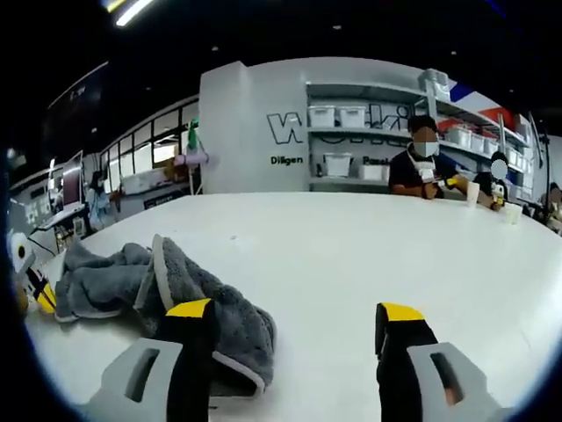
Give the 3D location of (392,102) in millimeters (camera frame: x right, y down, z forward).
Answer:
(1455, -1693, 1992)

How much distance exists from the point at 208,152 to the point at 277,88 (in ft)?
4.698

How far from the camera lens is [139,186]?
1.731 metres

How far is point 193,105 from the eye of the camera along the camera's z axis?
3.007m

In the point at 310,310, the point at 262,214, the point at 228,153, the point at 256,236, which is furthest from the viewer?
the point at 228,153

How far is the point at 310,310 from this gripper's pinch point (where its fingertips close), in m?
0.087

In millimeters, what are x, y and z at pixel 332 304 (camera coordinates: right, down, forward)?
(49, 102, 205)

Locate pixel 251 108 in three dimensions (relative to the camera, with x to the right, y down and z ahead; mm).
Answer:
(-592, -1645, 2349)

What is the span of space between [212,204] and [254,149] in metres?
2.020

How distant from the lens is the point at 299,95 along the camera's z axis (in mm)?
2221

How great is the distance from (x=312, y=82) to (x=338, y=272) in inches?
81.45

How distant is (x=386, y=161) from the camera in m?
2.294

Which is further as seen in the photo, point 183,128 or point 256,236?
point 183,128

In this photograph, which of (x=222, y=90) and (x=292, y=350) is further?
(x=222, y=90)

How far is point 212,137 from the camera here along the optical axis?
8.097 feet

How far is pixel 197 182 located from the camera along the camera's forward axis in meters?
2.670

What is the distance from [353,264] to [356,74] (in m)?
2.881

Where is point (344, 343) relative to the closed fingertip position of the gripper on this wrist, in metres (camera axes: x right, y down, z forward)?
(0.040, 0.065, 0.020)

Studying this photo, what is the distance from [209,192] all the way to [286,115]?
1.659 m

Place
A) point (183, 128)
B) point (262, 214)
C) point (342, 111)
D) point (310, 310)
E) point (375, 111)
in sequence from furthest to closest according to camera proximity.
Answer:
1. point (183, 128)
2. point (375, 111)
3. point (342, 111)
4. point (262, 214)
5. point (310, 310)

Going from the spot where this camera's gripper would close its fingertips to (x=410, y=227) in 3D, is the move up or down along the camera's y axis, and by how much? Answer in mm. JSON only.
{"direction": "up", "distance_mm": 36}

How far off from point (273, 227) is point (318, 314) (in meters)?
0.304

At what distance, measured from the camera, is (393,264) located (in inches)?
10.82

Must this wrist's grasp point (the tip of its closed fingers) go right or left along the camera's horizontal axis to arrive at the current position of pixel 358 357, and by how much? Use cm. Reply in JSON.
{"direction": "right", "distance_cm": 5.0}

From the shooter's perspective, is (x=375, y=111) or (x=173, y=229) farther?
(x=375, y=111)

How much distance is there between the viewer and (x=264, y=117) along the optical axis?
238.5 cm

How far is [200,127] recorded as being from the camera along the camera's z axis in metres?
2.423
